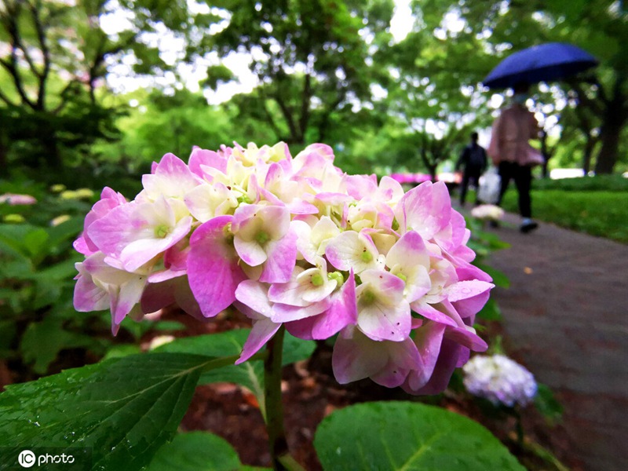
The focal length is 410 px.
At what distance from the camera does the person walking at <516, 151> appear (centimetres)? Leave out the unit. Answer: 433.5
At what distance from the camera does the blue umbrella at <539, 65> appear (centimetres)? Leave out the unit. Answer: 350.5
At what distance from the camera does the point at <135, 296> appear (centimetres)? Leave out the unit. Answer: 83.1
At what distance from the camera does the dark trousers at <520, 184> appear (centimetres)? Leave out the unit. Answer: 444.4
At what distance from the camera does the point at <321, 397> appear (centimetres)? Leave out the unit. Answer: 206.7
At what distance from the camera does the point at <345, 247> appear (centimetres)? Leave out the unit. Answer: 83.1
